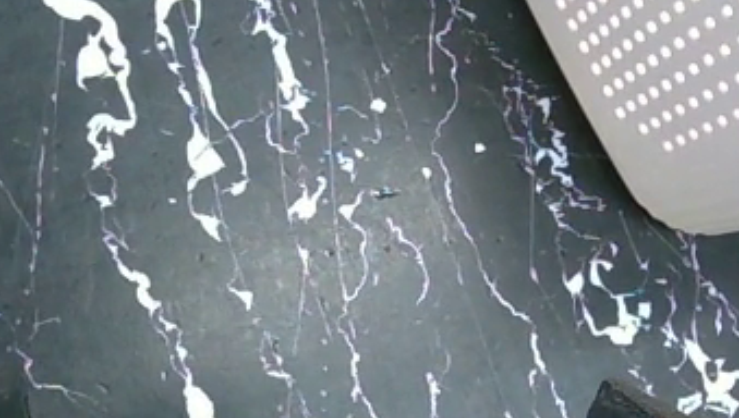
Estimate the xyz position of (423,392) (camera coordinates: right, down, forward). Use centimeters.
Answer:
(2.3, 8.0, 40.4)

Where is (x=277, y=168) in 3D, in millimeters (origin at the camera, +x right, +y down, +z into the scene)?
(-40, -17, 408)

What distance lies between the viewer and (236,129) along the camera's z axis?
1.338ft

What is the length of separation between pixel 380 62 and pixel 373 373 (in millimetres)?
137

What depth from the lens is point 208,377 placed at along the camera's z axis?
0.389 m

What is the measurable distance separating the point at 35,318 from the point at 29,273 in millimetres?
19

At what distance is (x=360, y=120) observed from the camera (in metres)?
0.418

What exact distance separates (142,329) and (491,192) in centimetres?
16.3

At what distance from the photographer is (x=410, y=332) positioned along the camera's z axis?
0.407 metres

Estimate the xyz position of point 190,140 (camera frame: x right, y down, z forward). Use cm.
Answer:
(-7.7, -2.9, 40.3)

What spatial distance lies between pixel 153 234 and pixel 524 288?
163 mm

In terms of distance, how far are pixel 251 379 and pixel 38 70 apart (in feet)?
0.522

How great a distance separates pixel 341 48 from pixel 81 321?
0.534 ft

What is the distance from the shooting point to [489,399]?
0.409 m

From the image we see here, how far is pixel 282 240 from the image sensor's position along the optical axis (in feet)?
1.324

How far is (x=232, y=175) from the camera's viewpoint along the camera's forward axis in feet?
1.326

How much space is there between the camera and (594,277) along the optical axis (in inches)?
16.78

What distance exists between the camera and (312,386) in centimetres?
39.6
